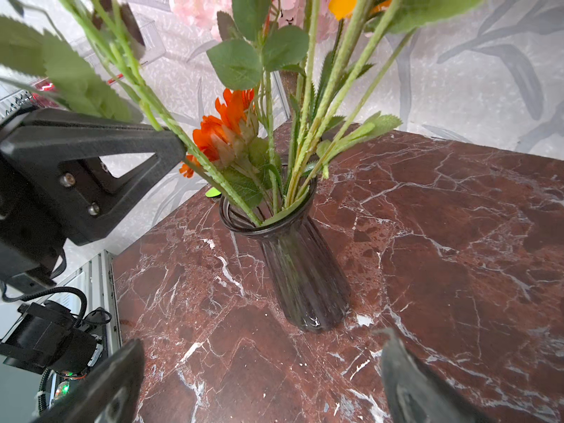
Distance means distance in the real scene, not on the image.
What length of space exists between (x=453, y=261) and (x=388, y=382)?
12.32 inches

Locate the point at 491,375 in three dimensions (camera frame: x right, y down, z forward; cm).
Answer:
(20.9, 15.5, 25.9)

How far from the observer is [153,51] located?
54.9 centimetres

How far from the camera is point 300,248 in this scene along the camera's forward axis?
241mm

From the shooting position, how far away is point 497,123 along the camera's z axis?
17.42 inches

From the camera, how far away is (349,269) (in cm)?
38.1

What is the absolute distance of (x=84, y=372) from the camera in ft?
1.300

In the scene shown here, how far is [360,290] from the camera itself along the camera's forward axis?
354 mm

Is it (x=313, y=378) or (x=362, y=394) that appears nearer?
(x=362, y=394)

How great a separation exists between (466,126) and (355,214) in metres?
0.263

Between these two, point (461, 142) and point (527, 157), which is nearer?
point (527, 157)

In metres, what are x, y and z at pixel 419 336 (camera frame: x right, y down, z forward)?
(0.162, 0.139, 0.298)

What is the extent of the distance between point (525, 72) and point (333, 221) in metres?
0.340

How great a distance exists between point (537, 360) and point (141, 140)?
39.4 centimetres

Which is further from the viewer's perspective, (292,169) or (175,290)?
(175,290)

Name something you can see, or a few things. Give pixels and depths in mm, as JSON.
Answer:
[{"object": "vase", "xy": [304, 270], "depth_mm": 255}, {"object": "bench", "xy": [443, 238], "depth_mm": 368}]

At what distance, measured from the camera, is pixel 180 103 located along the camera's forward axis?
63.6 centimetres

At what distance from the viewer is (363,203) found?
0.459 meters
